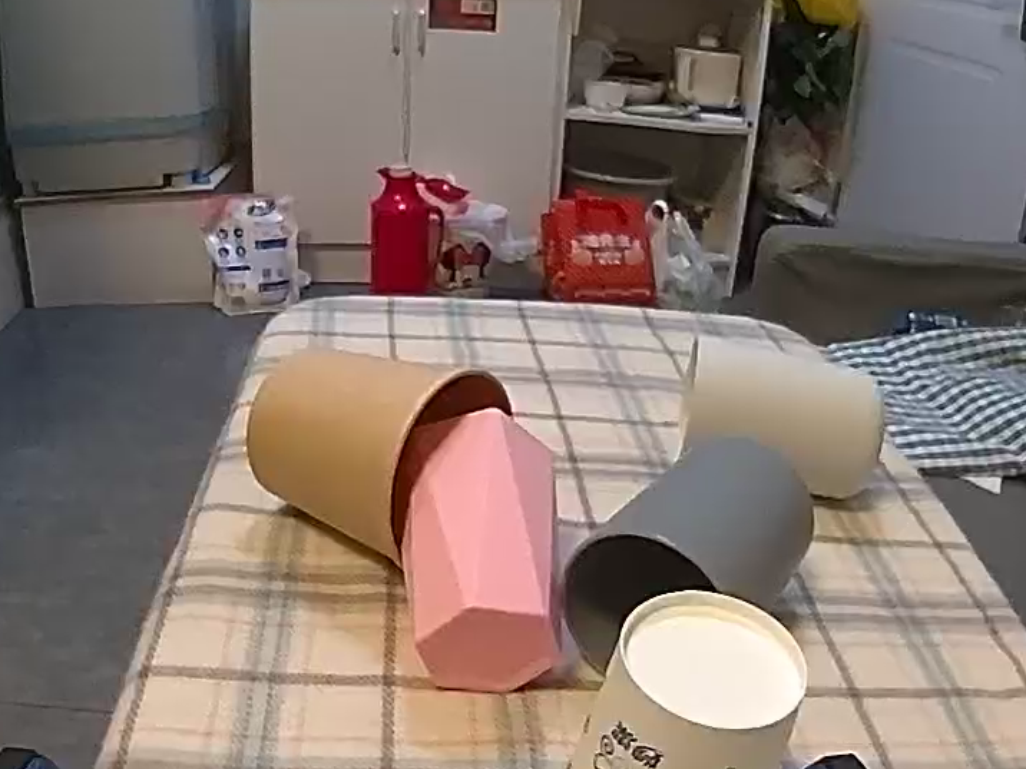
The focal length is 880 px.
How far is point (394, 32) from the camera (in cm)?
173.8
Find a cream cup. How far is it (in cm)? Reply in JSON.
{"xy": [790, 404], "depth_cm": 40.1}
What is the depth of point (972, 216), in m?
1.490
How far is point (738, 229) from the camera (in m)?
2.072
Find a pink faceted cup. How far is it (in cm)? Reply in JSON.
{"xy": [476, 553], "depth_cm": 30.6}
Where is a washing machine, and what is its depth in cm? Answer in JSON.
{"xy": [113, 0], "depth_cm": 157.8}
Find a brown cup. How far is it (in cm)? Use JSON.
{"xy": [358, 431], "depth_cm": 34.0}
